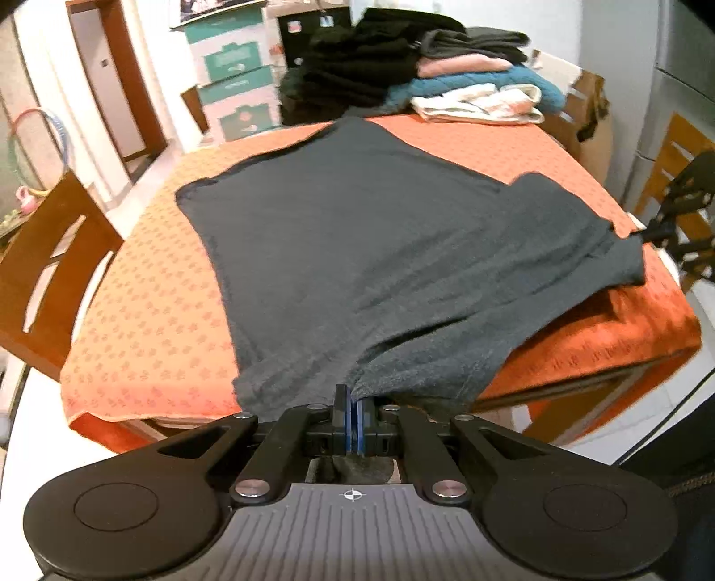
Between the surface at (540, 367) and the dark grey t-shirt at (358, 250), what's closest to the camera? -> The surface at (540, 367)
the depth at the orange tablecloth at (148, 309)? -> Roughly 349 millimetres
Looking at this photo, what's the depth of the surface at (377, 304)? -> Roughly 315 millimetres
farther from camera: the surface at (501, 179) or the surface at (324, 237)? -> The surface at (501, 179)
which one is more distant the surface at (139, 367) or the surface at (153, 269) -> The surface at (153, 269)
